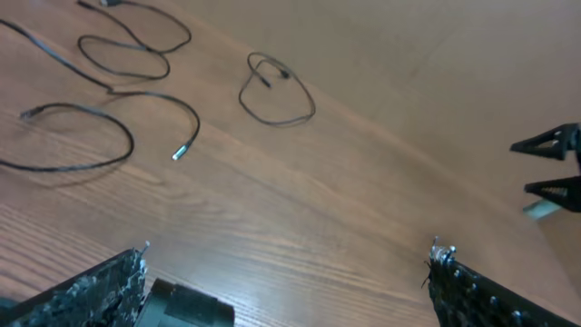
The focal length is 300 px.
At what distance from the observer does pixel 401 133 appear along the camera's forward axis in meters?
0.944

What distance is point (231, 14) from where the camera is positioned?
2.617ft

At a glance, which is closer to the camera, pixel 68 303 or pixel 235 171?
pixel 68 303

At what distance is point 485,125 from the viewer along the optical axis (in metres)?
0.881

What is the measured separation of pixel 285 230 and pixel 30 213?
0.340 meters

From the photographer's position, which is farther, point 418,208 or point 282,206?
point 418,208

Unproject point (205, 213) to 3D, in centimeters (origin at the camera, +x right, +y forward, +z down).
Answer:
(-13.0, 44.7, 7.5)

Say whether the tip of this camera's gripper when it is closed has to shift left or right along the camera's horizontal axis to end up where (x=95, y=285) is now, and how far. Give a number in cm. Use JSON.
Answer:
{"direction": "left", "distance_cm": 4.7}

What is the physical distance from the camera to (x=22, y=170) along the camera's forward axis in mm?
361

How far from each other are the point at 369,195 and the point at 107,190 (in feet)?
1.693

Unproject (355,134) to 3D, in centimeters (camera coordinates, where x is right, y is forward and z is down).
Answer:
(17.7, 81.7, -8.1)

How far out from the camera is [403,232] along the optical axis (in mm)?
656

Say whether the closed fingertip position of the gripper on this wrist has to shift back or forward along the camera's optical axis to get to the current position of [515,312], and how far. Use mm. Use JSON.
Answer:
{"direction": "back", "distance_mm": 34}

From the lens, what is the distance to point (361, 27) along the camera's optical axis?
76.4cm

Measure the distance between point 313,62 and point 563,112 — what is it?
71.1cm

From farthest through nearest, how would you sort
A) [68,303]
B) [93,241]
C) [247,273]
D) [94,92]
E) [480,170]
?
[480,170]
[94,92]
[247,273]
[93,241]
[68,303]

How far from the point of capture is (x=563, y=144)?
1.442 ft

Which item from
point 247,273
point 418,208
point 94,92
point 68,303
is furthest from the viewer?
point 418,208

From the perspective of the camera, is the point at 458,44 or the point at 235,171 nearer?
the point at 235,171

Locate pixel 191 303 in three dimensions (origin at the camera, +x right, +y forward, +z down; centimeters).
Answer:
(-7.5, 21.8, 10.4)

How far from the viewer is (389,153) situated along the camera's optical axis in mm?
848

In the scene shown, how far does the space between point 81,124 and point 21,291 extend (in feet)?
0.780

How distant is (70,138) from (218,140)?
225mm

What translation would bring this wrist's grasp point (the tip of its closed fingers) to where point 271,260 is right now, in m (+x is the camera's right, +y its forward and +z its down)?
(-0.029, 0.359, 0.114)

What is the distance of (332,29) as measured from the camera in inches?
30.67

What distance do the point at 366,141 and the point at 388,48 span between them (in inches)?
10.00

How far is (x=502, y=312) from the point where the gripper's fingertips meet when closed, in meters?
0.057
